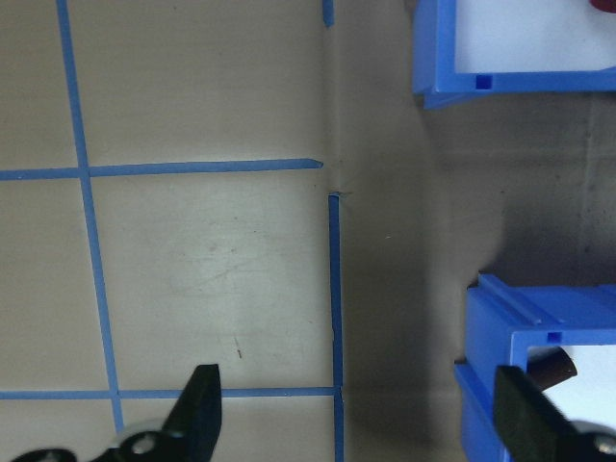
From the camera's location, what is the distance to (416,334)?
1.434ft

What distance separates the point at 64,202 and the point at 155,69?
15.5 cm

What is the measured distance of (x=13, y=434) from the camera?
1.582ft

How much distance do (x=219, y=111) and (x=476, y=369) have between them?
0.336 metres

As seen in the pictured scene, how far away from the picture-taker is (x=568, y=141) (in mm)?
396

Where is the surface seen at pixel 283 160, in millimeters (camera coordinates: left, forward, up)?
(26, 411, 66)

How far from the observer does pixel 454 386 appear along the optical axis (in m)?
0.446

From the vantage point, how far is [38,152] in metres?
0.420

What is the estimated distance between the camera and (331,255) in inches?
16.77

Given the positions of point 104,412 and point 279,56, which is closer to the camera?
point 279,56

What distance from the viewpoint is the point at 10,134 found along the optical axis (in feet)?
1.371

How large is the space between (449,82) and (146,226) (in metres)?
0.299

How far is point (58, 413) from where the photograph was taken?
0.474 meters

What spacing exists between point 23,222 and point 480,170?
1.438 feet

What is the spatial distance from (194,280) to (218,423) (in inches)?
12.17

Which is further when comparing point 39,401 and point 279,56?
point 39,401

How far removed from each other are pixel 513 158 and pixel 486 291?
0.123 m

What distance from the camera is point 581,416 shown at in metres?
0.430

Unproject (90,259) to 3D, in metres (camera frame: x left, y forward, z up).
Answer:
(0.218, 0.438, -0.028)

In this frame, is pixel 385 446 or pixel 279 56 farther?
pixel 385 446

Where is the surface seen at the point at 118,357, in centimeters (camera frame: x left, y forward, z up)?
(19.9, 45.8, -13.0)
